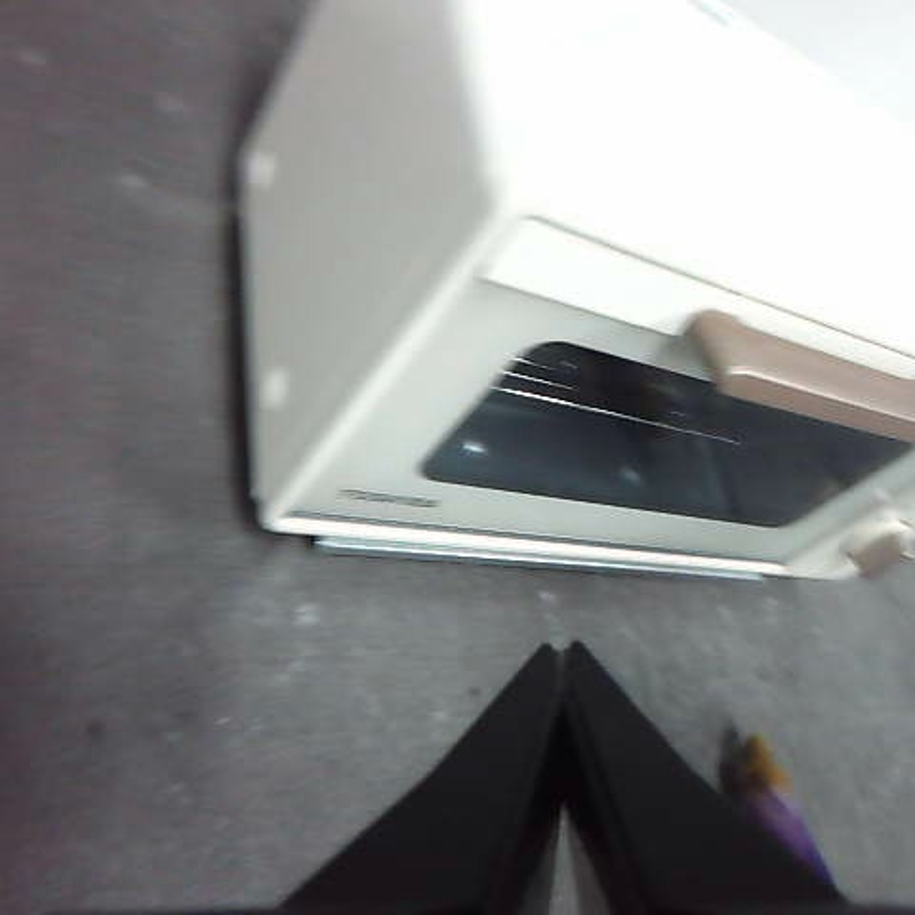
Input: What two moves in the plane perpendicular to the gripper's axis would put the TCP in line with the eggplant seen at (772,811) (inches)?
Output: Right by 3.9 inches, then down by 9.0 inches.
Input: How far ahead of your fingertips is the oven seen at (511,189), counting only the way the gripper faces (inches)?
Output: 5.0 inches.
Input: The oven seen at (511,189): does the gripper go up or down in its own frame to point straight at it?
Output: Up.
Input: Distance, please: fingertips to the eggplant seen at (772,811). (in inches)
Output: 13.1 inches.
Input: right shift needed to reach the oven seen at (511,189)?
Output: Nope.
